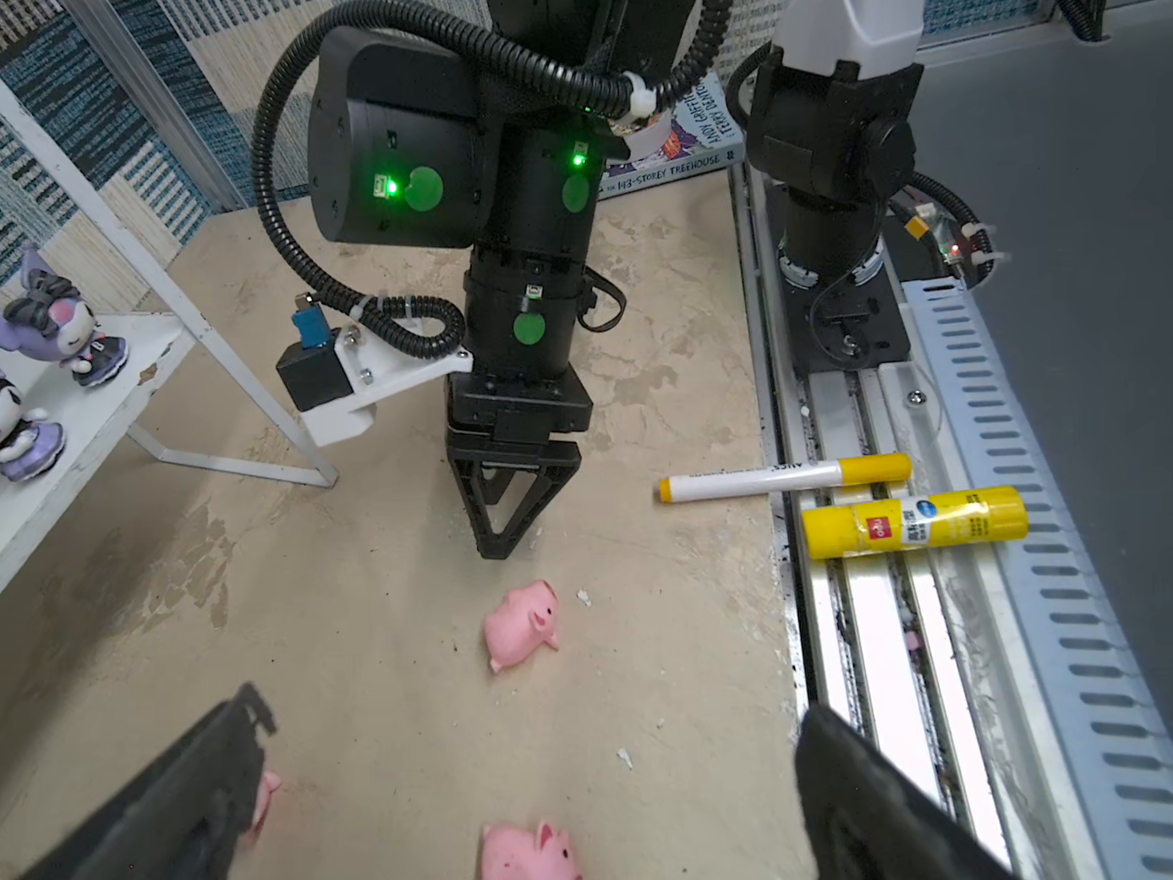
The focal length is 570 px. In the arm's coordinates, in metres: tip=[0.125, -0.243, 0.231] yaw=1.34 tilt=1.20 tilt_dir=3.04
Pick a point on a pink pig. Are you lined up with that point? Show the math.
Pink pig: at (528, 864)
Spot straight below the gripper: (674, 867)
Gap right in the picture: about -0.058 m
Gap up in the picture: about 0.001 m
Picture right, in the arm's axes = (cos(yaw), sin(yaw)) = (cos(1.34), sin(1.34)) = (0.229, 0.973)
Picture up, in the arm's axes = (-sin(yaw), cos(yaw)) = (-0.973, 0.229)
Move = gap right * picture right + gap up * picture up = -0.058 * (0.229, 0.973) + 0.001 * (-0.973, 0.229) = (-0.014, -0.056) m
Target = tip + move = (0.125, -0.243) + (-0.014, -0.056) = (0.111, -0.299) m
Distance to move = sqrt((-0.014)^2 + (-0.056)^2) = 0.058 m
Lined up (within 0.02 m)? 0.058 >= 0.02, so no
